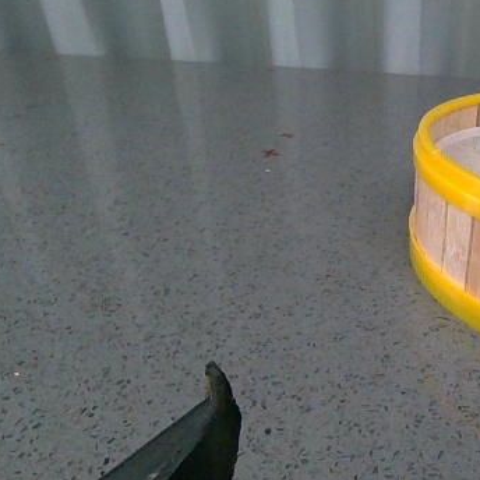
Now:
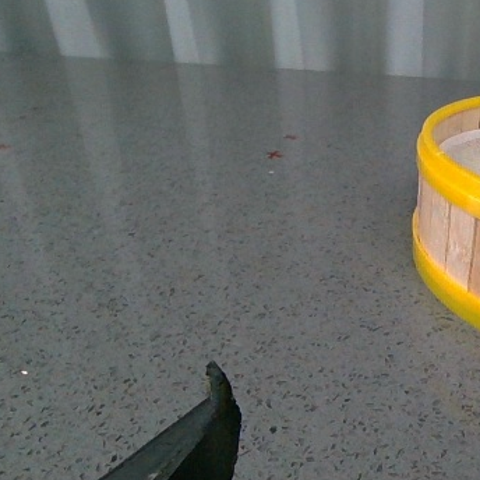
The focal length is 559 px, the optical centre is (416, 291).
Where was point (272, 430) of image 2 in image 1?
[267, 432]
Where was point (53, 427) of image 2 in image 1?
[45, 429]
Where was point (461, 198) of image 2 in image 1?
[457, 197]
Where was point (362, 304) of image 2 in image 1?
[358, 304]
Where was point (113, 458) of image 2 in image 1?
[106, 460]
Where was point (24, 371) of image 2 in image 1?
[16, 373]
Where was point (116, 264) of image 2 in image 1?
[110, 264]
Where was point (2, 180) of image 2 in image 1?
out of view
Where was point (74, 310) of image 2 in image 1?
[67, 310]
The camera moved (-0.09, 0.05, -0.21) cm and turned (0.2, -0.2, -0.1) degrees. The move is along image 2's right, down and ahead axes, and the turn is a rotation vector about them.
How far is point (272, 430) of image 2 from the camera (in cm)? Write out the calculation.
Same point in image 1: (267, 432)
Lens distortion: small
Without the rotation = (267, 432) rotated by (-0.2, 0.2, 0.1) degrees = (269, 434)
Parallax in y = 434 − 430 = 4 px, too small to triangulate
Depth ≈ 19.5 cm
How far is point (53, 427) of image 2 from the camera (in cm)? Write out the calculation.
Same point in image 1: (45, 429)
Lens distortion: too large to triangulate
Depth ≈ 19.1 cm
